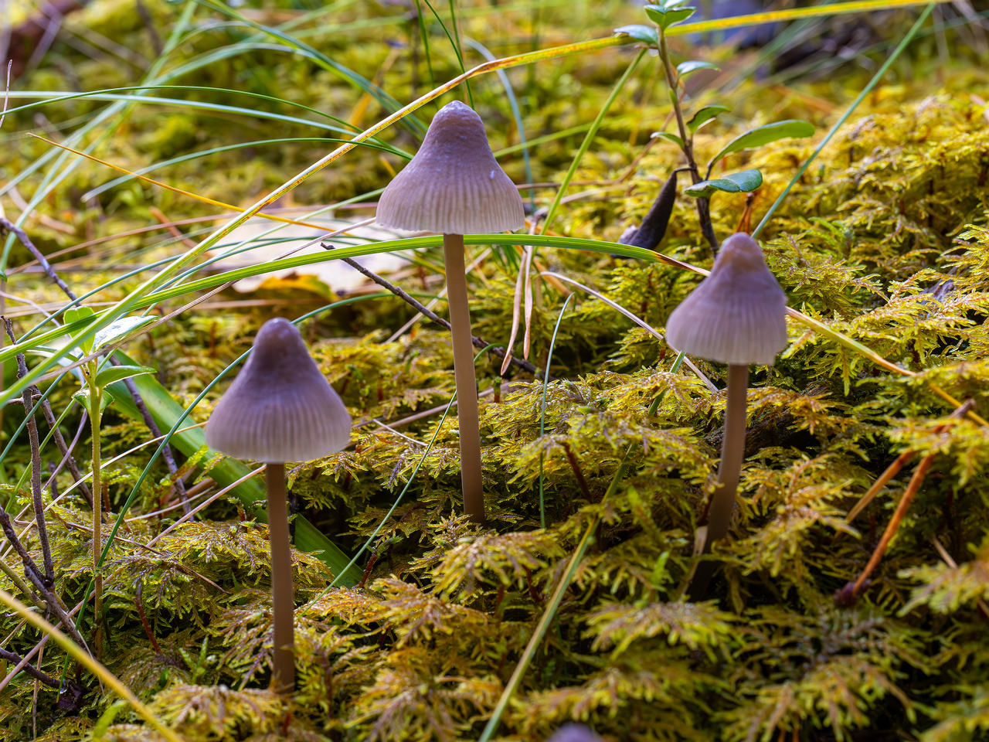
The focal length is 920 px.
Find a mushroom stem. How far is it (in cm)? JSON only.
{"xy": [465, 377], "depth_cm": 12.8}
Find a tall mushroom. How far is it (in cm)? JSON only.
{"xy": [457, 211], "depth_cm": 11.9}
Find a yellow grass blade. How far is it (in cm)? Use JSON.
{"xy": [179, 189], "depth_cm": 17.4}
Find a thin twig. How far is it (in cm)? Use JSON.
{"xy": [429, 313], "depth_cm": 15.5}
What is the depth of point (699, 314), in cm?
10.8
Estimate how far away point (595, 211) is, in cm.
20.2
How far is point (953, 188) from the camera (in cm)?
16.5
